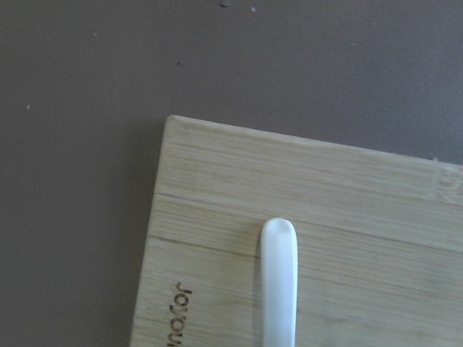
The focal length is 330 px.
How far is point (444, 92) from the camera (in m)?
0.176
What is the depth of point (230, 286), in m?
0.174
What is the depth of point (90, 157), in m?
0.191
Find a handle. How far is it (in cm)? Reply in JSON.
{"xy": [278, 241], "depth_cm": 15.9}
